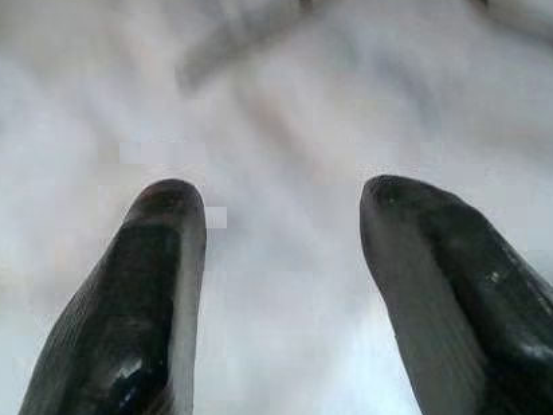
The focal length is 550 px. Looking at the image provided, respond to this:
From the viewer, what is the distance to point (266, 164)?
83.7 centimetres

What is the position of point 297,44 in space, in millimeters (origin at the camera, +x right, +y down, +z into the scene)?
(35, -278, 914)

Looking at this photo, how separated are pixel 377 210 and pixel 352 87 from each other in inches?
32.42

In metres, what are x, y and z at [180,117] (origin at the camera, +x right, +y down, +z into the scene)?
(-0.156, -0.145, 0.859)

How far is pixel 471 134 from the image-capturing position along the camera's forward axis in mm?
875

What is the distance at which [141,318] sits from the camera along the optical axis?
6.0cm

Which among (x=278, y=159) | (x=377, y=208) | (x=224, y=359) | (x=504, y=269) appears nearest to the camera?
(x=504, y=269)

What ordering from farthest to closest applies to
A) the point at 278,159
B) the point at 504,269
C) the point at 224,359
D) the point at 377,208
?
the point at 278,159 → the point at 224,359 → the point at 377,208 → the point at 504,269

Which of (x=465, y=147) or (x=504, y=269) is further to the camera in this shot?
(x=465, y=147)

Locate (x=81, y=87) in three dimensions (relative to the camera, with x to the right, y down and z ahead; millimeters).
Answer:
(-330, -201, 874)

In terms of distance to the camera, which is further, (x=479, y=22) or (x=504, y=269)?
(x=479, y=22)

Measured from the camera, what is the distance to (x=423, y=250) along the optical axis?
0.075m

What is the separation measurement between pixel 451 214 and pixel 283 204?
2.419ft

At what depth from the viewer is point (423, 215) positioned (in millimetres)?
79

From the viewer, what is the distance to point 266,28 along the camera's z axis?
92.5 centimetres

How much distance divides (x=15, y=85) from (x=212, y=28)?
0.354 meters

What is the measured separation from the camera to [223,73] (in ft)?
2.920

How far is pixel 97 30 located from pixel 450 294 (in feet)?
3.191

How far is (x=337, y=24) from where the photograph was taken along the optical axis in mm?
931

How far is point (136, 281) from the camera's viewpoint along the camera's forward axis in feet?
0.211

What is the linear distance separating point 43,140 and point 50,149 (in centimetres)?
2.2

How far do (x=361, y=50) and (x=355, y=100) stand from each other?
0.327 feet

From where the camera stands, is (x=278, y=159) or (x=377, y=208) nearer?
(x=377, y=208)
